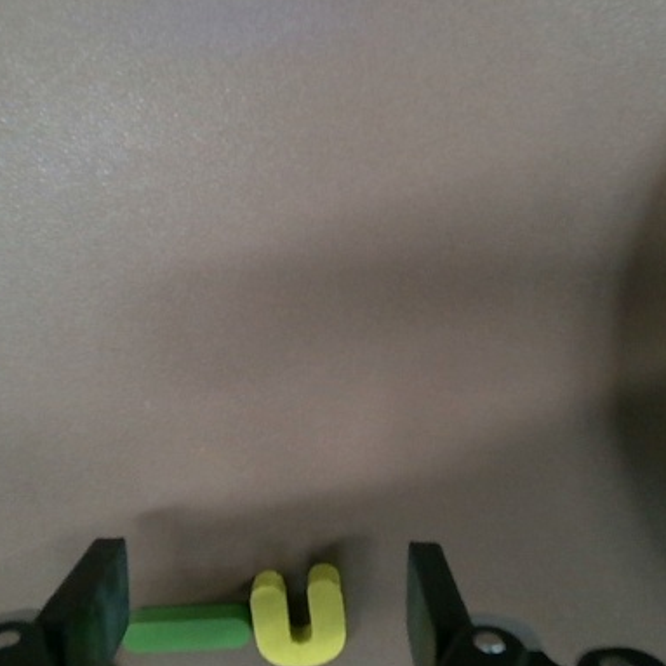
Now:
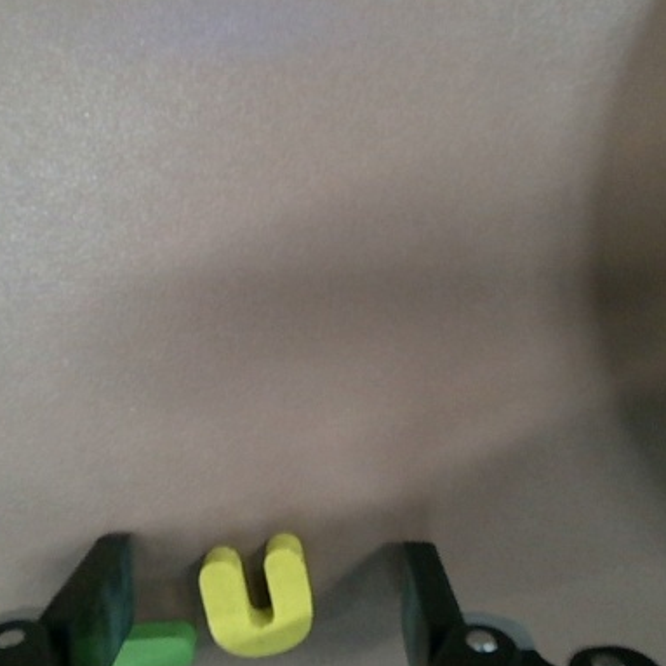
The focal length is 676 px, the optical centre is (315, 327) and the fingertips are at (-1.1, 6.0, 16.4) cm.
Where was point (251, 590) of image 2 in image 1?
[292, 609]
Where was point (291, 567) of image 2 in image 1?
[330, 595]
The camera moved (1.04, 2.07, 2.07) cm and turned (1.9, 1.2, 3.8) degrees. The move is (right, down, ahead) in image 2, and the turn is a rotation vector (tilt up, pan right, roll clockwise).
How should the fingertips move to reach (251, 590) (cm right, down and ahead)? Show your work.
Same point in image 1: (292, 609)
Lens distortion: small
Corrected for the turn = (292, 609) rotated by (-1.9, -1.2, -3.8) degrees = (297, 637)
Shift in y = 637 - 590 = 47 px
Pixels from centre = 637 - 327 = 310 px
Depth = (focal length · move down - pixels from centre · move ahead) / shift = (676 · 2.07 - 310 · 2.07) / 47 = (1399.32 - 641.7) / 47 = 757.62 / 47 = 16.1 cm
Right of the camera = (x - centre x) · depth / focal length = (251 - 315) · 16.1 / 676 = -1.5 cm
Down from the camera = (y - centre y) · depth / focal length = (590 - 327) · 16.1 / 676 = 6.3 cm
From the fingertips = (right, down, depth) - fingertips = (-1.5, 6.3, 16.1) - (-1.1, 6.0, 16.4) = (-0.4, 0.3, -0.3) cm
Between the fingers? yes
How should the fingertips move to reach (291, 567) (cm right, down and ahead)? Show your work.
Same point in image 1: (330, 595)
Lens distortion: small
Corrected for the turn = (330, 595) rotated by (-1.9, -1.2, -3.8) degrees = (335, 620)
Shift in y = 620 - 567 = 53 px
Pixels from centre = 620 - 327 = 293 px
Depth = (focal length · move down - pixels from centre · move ahead) / shift = (676 · 2.07 - 293 · 2.07) / 53 = (1399.32 - 606.51) / 53 = 792.81 / 53 = 15.0 cm
Right of the camera = (x - centre x) · depth / focal length = (291 - 315) · 15.0 / 676 = -0.5 cm
Down from the camera = (y - centre y) · depth / focal length = (567 - 327) · 15.0 / 676 = 5.3 cm
From the fingertips = (right, down, depth) - fingertips = (-0.5, 5.3, 15.0) - (-1.1, 6.0, 16.4) = (0.6, -0.7, -1.4) cm
Between the fingers? yes
